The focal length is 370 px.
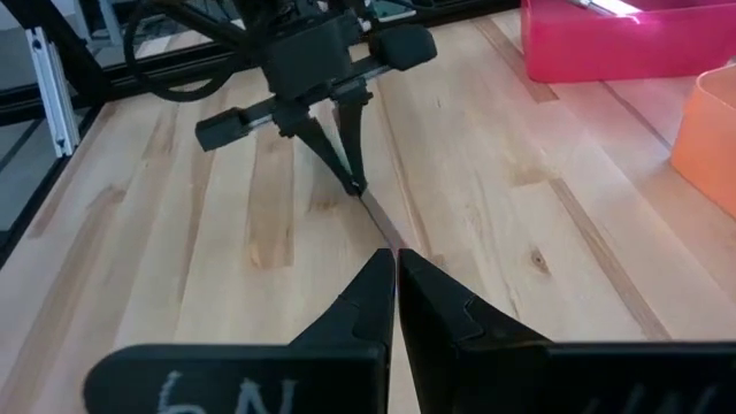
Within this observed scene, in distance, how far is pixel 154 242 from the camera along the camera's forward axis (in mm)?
326

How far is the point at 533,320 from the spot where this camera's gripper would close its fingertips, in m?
0.159

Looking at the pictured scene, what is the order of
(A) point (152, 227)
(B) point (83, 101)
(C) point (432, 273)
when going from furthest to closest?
(B) point (83, 101), (A) point (152, 227), (C) point (432, 273)

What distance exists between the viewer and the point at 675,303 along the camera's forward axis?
0.724 feet

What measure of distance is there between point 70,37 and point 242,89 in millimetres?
213

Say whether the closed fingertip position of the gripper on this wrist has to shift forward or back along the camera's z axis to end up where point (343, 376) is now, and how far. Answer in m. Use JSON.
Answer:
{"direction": "back", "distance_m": 0.074}

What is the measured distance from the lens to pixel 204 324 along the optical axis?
0.868ft

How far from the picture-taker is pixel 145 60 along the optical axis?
1.742 ft

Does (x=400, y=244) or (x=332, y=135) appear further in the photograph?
(x=332, y=135)

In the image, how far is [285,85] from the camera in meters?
0.261

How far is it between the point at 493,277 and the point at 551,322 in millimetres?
43

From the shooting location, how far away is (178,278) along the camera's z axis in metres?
0.295

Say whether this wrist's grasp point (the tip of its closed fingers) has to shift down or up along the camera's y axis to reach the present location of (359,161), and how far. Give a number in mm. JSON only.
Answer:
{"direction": "up", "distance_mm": 55}

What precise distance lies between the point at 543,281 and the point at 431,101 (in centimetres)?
22.0

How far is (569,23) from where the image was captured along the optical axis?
32.8 cm

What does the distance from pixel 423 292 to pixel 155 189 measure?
0.370 metres

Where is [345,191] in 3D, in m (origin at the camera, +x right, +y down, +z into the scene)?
(-0.017, -0.012, 0.327)

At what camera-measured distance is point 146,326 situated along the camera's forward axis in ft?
0.892

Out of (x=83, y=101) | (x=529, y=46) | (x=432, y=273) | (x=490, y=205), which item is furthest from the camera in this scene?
(x=83, y=101)

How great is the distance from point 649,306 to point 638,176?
11.0cm

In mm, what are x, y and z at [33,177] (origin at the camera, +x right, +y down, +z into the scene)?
(-374, -31, 421)

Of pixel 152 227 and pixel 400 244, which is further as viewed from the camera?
pixel 152 227

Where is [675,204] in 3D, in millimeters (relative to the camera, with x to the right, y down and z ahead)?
(220, -1, 263)

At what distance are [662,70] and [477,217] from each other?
0.242 metres

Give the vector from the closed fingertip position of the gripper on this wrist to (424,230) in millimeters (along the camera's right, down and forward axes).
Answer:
(35, 1, 177)

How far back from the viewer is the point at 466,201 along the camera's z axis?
0.297m

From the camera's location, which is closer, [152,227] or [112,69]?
[152,227]
